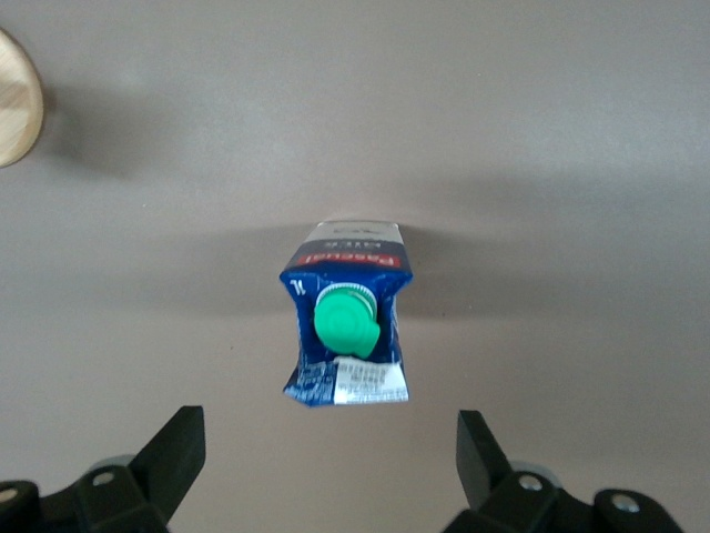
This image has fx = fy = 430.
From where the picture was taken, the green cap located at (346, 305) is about 21cm away.
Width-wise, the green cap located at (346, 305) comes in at 3cm.
